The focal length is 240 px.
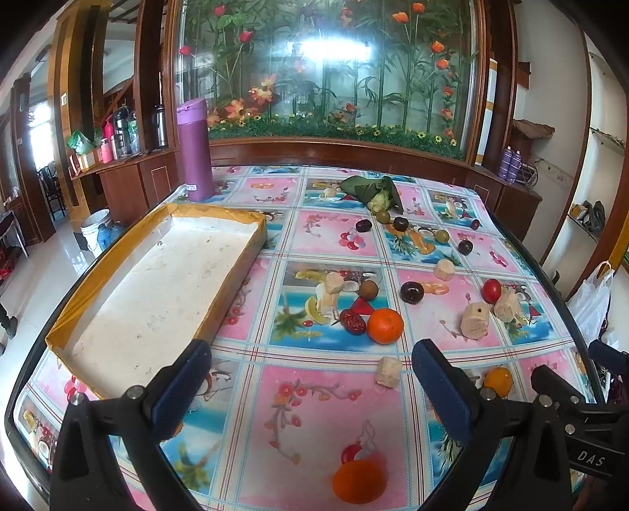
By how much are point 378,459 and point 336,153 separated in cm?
130.0

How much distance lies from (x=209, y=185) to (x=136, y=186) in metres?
1.157

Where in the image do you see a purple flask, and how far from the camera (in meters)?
[194, 149], 0.403 meters

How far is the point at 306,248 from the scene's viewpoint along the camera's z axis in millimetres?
340

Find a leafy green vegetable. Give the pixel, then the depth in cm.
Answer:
(373, 191), 42.4 cm

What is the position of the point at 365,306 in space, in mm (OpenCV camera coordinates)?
(60, 40, 262)

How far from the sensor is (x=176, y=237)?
0.344 metres

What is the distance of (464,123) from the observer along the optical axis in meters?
1.036

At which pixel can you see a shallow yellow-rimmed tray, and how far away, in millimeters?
(157, 283), 270 millimeters

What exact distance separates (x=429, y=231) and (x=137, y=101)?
1703mm

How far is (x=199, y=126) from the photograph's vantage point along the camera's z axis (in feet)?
1.247

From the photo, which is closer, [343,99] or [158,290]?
[158,290]

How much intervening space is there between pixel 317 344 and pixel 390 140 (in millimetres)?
1312

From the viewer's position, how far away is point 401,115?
110.0 centimetres

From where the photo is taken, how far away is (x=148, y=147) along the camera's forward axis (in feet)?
3.791

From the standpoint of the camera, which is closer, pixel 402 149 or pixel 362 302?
pixel 362 302

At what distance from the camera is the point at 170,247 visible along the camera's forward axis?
0.324m

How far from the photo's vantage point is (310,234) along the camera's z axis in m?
0.370

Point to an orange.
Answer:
[358,486]

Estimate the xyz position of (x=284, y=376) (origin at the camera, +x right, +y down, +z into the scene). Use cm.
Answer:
(-2.3, 9.1, 19.5)

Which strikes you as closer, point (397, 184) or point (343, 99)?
point (397, 184)
